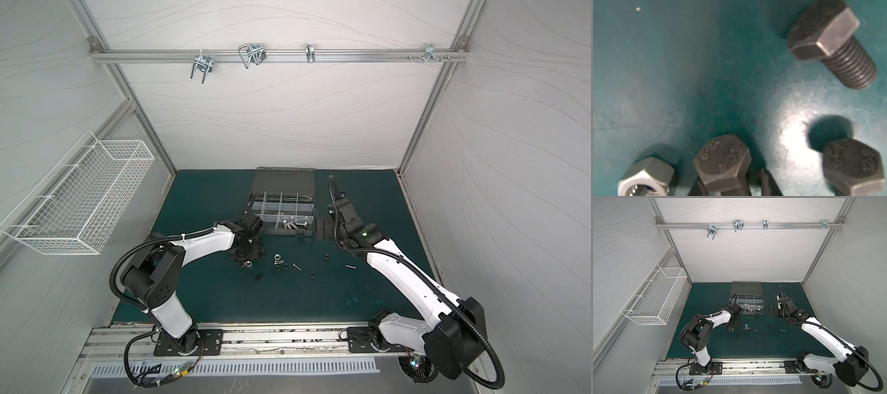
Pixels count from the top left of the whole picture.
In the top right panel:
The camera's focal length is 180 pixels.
Measure the gap from the fingertips to the black bolt near (725, 165).
(A) 5.5 cm
(B) 0.6 cm
(C) 1.2 cm
(D) 2.6 cm

(D)

How do I reposition the tool tip sideways and up or down so it's aimed at the silver nut near (646, 193)?
(A) 4.3 cm left and 0.1 cm down
(B) 4.3 cm right and 0.1 cm down

(A)

Depth estimate for the silver nut near (646, 193), please.
(A) 5.7 cm
(B) 9.2 cm
(C) 23.8 cm
(D) 14.8 cm

(B)

